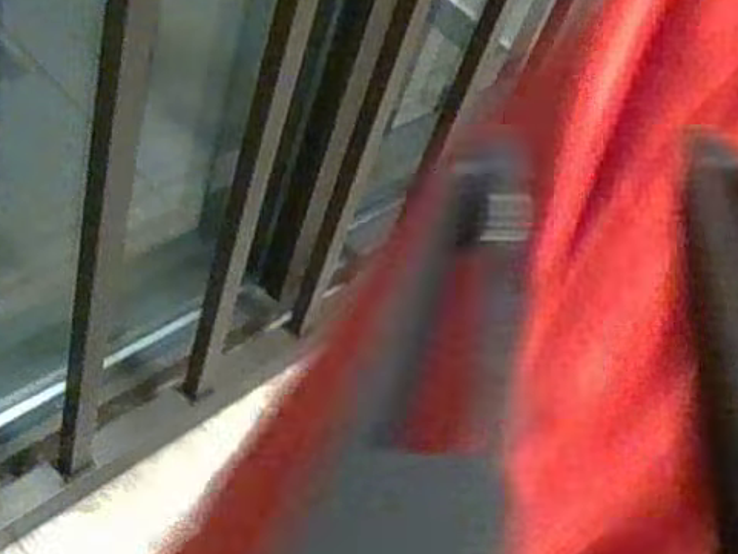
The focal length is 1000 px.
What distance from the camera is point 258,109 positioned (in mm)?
744

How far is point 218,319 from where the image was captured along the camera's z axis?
0.882m

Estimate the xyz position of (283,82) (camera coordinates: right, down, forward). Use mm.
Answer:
(-59, -141, 721)

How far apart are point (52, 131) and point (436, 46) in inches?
13.70

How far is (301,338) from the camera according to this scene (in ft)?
3.331

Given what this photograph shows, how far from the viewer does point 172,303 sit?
89.5 centimetres

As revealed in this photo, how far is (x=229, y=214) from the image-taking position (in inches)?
31.70

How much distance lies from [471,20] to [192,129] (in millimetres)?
283

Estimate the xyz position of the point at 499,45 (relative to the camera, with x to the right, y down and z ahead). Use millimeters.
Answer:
(121, -214, 897)

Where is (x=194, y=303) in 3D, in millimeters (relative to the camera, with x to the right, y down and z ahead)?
(-151, 20, 919)

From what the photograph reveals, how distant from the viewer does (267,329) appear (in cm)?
101.1

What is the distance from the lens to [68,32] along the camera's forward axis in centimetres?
59.7

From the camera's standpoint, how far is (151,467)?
943 mm

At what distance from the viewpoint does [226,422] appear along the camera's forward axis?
0.984 metres
